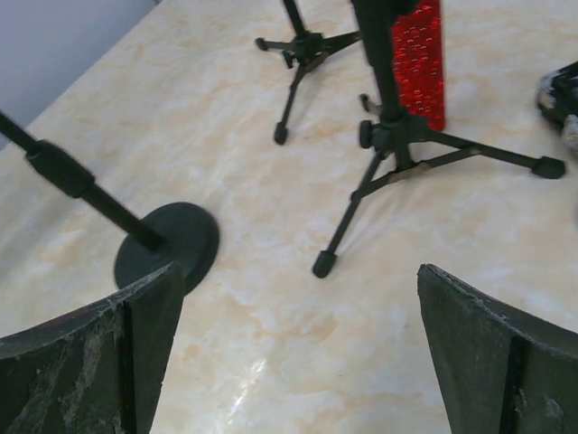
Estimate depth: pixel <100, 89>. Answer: ~67.5 cm.
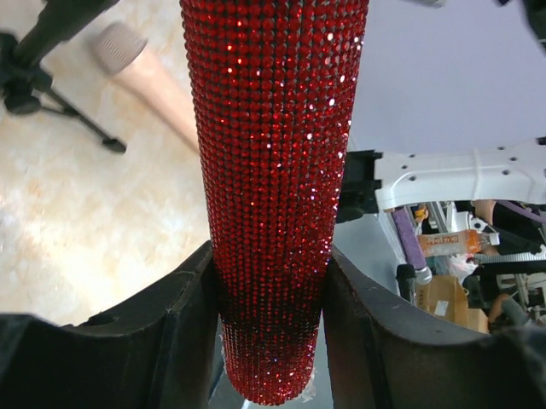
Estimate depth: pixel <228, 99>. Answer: ~7.5 cm.
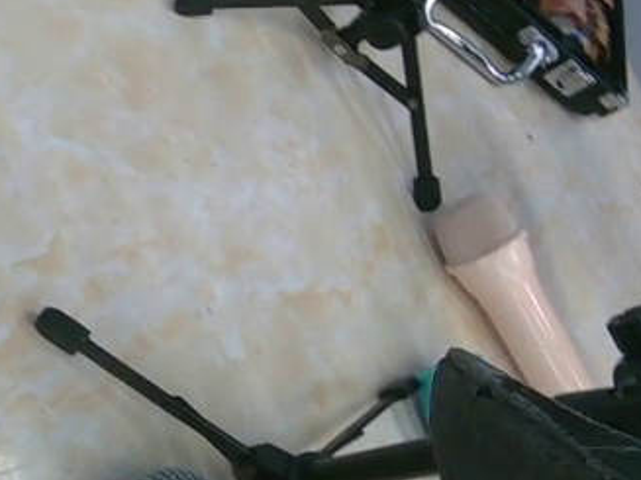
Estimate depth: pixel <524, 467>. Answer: ~11.2 cm.
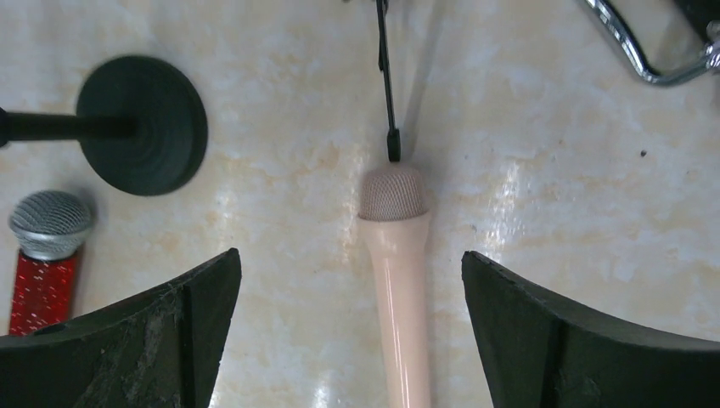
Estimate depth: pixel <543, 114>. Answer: ~24.3 cm.
